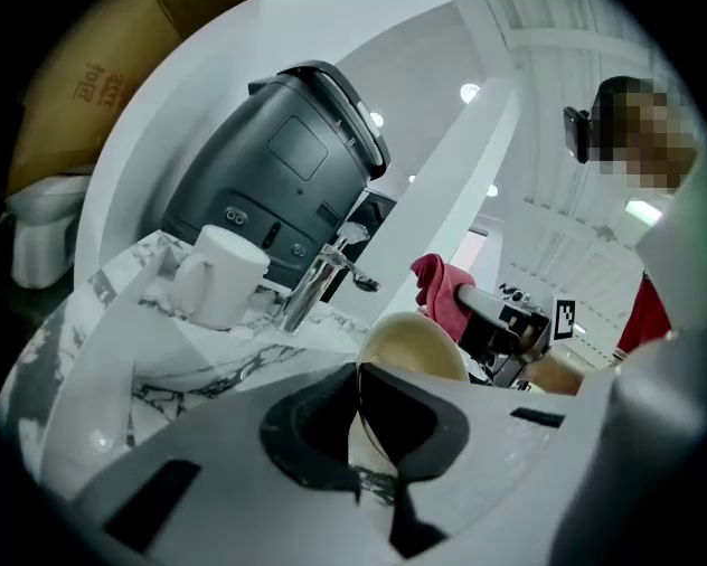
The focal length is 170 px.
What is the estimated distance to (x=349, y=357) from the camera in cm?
32.8

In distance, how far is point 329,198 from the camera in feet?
1.759

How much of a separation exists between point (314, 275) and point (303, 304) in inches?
1.91

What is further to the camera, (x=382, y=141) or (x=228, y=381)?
(x=382, y=141)

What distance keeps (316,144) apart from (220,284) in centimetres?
48.2

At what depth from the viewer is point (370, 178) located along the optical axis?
637 mm

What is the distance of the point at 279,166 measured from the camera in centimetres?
37.7

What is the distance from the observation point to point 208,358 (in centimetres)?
16.1

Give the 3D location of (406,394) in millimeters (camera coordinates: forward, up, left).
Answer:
(67, -51, -24)

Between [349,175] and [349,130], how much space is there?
15.1 cm

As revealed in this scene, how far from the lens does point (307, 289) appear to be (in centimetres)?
24.3

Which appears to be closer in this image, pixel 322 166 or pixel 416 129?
pixel 322 166

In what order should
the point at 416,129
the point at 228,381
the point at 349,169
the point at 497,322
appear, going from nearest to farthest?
the point at 497,322, the point at 228,381, the point at 349,169, the point at 416,129

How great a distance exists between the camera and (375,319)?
52.7 cm

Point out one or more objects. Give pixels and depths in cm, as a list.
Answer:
- dark grey machine (285, 164): 38.7 cm
- white mug (218, 277): 13.3 cm
- shiny metal fitting (313, 282): 24.1 cm

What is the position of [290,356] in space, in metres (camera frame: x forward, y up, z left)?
(0.235, -0.111, 0.095)

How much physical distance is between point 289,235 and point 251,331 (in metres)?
0.384

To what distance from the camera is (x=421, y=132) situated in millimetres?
2447
